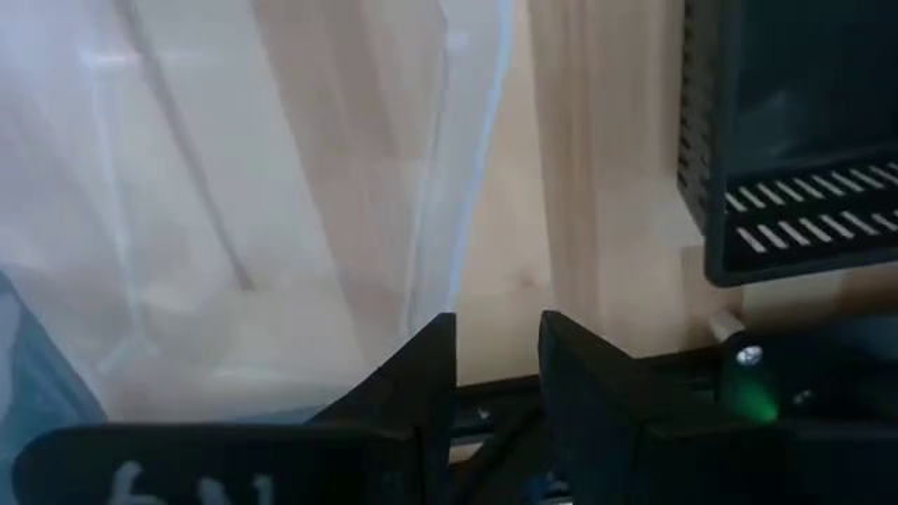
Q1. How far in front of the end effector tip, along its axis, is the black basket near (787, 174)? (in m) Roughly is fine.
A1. 0.09 m

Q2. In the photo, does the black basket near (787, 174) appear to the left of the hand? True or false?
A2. false

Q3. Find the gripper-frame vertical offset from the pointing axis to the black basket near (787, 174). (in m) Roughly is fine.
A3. up 0.02 m

